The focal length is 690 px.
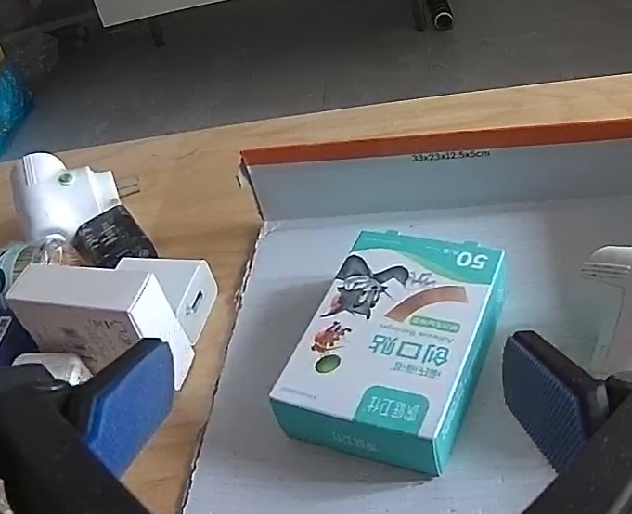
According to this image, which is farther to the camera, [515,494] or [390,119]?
[390,119]

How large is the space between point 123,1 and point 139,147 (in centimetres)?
79.2

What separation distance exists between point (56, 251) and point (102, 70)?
122.8 cm

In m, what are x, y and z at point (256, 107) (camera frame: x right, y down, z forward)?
(-0.105, -0.261, 1.191)

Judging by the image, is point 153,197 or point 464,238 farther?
point 153,197

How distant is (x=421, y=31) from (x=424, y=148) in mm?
1014

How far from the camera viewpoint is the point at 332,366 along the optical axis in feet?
0.85

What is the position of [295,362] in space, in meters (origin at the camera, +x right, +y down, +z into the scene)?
(-0.008, 0.041, 0.265)

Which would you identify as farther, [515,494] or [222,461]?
[222,461]

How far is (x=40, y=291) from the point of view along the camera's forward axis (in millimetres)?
290

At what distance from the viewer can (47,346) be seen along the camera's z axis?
311 millimetres

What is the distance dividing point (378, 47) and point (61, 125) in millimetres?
643

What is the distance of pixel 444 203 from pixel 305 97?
87.4 centimetres

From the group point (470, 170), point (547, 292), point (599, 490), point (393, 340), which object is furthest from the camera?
point (470, 170)

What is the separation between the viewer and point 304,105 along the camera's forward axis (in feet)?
3.80

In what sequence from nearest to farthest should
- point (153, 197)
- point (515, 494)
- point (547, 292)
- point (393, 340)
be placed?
point (515, 494) < point (393, 340) < point (547, 292) < point (153, 197)

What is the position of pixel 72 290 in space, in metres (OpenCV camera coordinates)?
(-0.105, 0.016, 0.287)

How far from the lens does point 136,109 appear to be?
127.7 centimetres

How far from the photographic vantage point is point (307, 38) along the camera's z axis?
132.8 cm

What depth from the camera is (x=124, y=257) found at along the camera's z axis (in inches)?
14.14

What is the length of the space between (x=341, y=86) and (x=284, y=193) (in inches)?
33.99

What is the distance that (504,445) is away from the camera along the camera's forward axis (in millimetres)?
248

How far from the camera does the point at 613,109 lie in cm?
38.3
